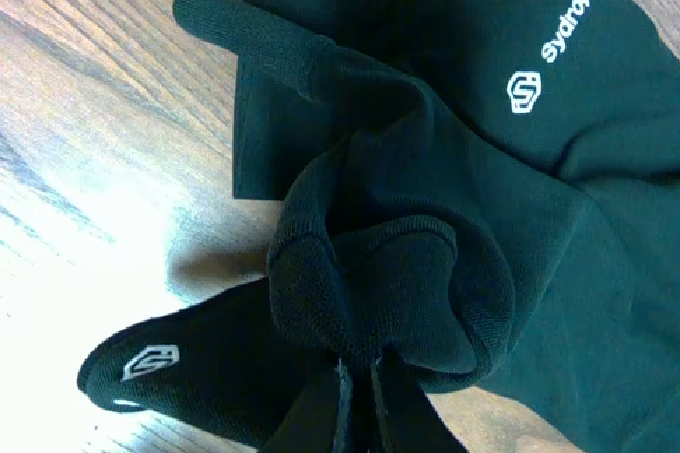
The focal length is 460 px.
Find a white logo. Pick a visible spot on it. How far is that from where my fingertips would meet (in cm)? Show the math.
Where the fingertips would meet: at (356, 362), depth ≈ 9.5 cm
White logo: at (523, 87), depth ≈ 26.4 cm
Forward = object depth − fingertip depth = 26.4 − 9.5 = 16.9 cm
Right of the fingertips ≈ 9.6 cm
Down from the fingertips ≈ -10.1 cm
Total distance = √(forward² + right² + down²) = √(16.9² + 9.6² + (-10.1)²) = 21.9 cm
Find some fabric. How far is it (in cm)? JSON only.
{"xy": [556, 153], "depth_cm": 28.3}
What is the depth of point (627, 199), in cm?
29.5
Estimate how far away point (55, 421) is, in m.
0.219
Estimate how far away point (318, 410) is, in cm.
6.4
